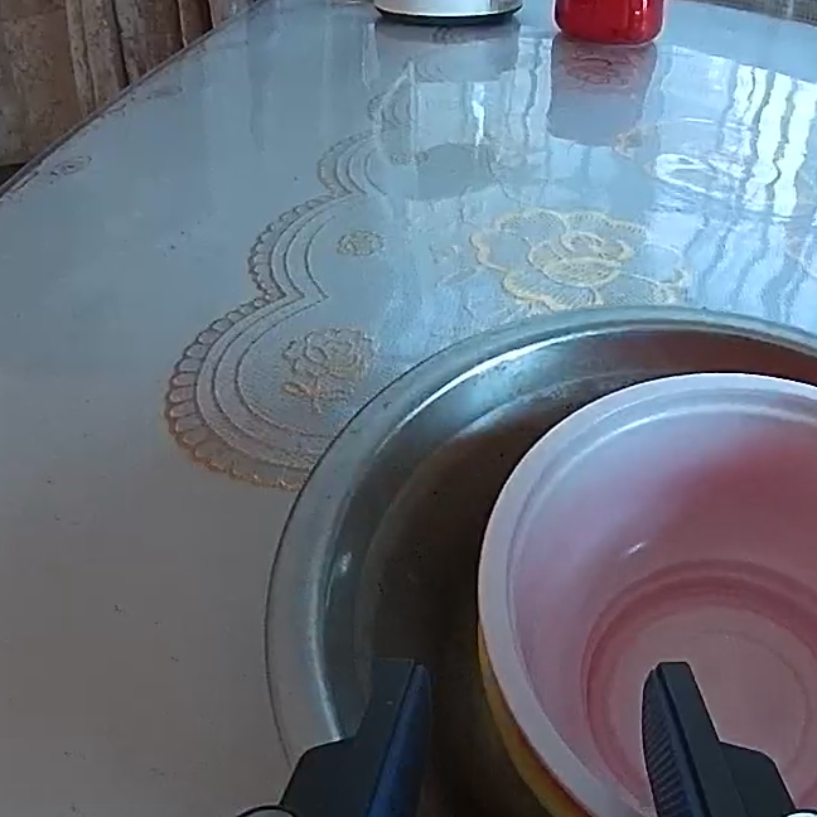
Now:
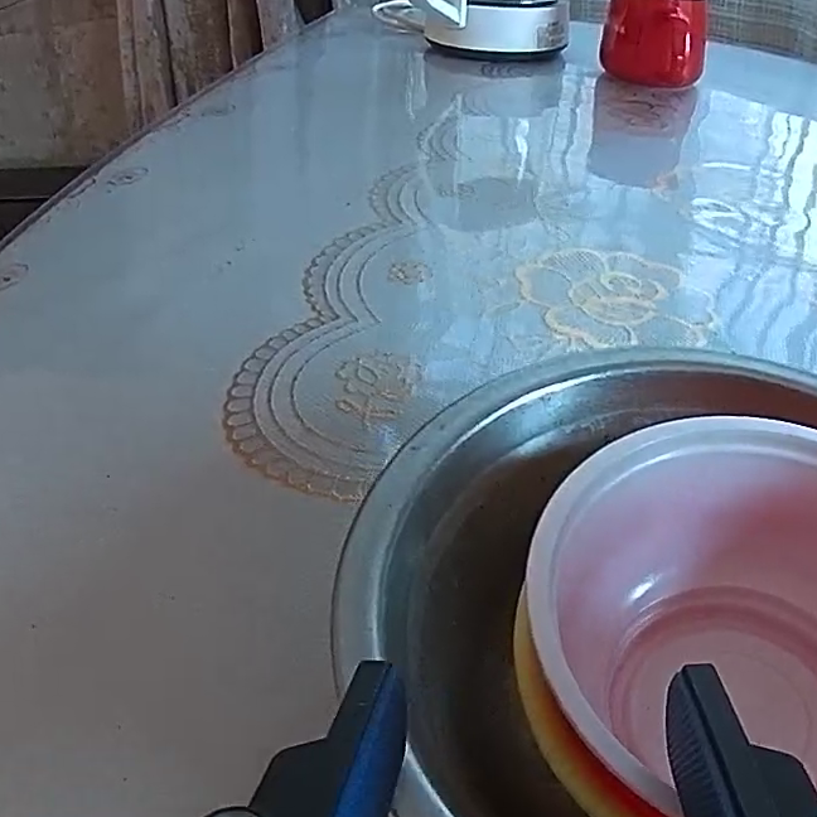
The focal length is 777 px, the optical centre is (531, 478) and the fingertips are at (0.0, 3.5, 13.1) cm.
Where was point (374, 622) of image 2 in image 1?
[313, 627]
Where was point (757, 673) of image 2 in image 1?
[748, 657]
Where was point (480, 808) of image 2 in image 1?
out of view
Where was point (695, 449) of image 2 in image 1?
[670, 412]
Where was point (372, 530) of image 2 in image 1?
[311, 522]
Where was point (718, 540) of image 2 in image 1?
[698, 509]
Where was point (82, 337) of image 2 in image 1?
[22, 334]
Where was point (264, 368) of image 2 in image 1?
[207, 354]
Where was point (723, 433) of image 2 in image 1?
[699, 393]
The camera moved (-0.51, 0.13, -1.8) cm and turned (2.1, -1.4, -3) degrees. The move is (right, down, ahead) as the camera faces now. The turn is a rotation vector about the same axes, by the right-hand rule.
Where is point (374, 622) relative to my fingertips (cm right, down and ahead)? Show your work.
In image 1: (313, 627)
Lens distortion: small
Corrected for the turn = (313, 627) rotated by (-2.1, 1.4, 3) degrees = (324, 644)
Parallax in x = 324 - 374 = -50 px
Pixels from centre = 324 - 531 = -207 px
Depth = (focal length * move right - pixels from centre * move ahead) / parallax = (777 * (-0.51) - (-207) * (-1.8)) / (-50) = (-396.27 - 372.6) / (-50) = -768.87 / (-50) = 15.4 cm
Right of the camera = (x - centre x) * depth / focal length = (374 - 531) * 15.4 / 777 = -3.1 cm
Down from the camera = (y - centre y) * depth / focal length = (622 - 478) * 15.4 / 777 = 2.9 cm
From the fingertips = (right, down, depth) - fingertips = (-3.1, 2.9, 15.4) - (0.0, 3.5, 13.1) = (-3.1, -0.6, 2.3) cm
Between the fingers? no
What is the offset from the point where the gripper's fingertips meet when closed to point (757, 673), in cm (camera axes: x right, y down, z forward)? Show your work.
In image 1: (748, 657)
Lens distortion: small
Corrected for the turn = (748, 657) rotated by (-2.1, 1.4, 3) degrees = (760, 700)
Parallax in y = 700 - 673 = 27 px
Pixels from centre = 700 - 478 = 222 px
Depth = (focal length * move down - pixels from centre * move ahead) / parallax = (777 * 0.13 - 222 * (-1.8)) / 27 = (101.01 - (-399.6)) / 27 = 500.61 / 27 = 18.5 cm
Right of the camera ≈ 5.7 cm
Down from the camera ≈ 4.9 cm
From the fingertips = (right, down, depth) - fingertips = (5.7, 4.9, 18.5) - (0.0, 3.5, 13.1) = (5.7, 1.4, 5.4) cm
Between the fingers? no
